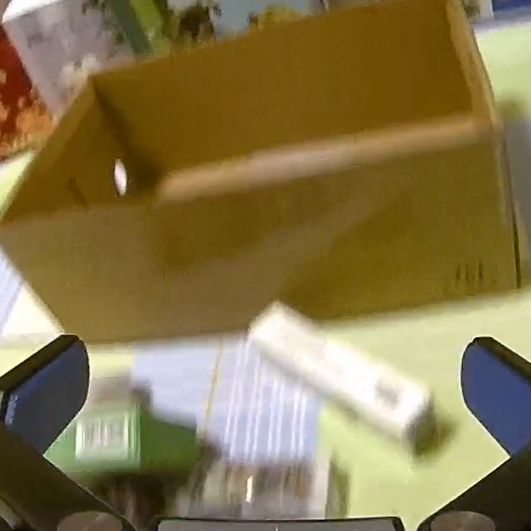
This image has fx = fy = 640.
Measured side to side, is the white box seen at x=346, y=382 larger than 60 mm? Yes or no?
no

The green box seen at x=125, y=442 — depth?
about 300 mm

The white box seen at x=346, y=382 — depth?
about 332 mm

